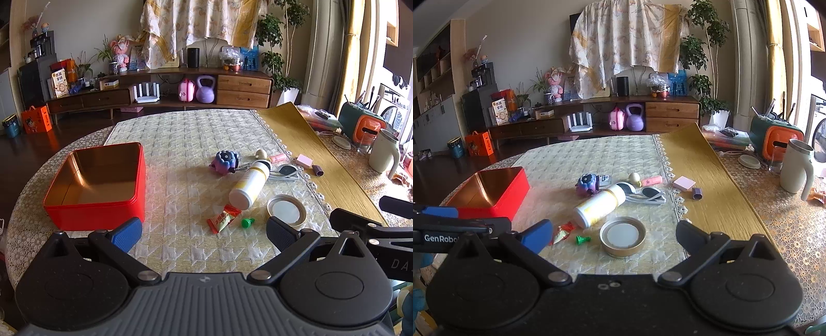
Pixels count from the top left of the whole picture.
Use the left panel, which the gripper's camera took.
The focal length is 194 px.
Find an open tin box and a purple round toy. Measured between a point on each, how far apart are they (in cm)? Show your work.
Open tin box: pixel (96, 186), depth ~ 38.3 cm
Purple round toy: pixel (224, 163), depth ~ 39.0 cm
Difference across the image ~ 28.7 cm
Depth difference = 39.0 - 38.3 = 0.7 cm
Total distance = sqrt(difference across the image**2 + depth difference**2) = sqrt(28.7**2 + 0.7**2) = 28.7 cm
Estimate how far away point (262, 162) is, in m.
0.405
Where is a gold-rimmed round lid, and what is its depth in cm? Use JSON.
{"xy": [286, 212], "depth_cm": 31.3}
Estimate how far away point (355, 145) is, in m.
0.585
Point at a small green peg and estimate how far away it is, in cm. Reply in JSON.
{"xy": [248, 222], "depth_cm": 30.2}
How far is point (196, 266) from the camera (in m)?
0.254
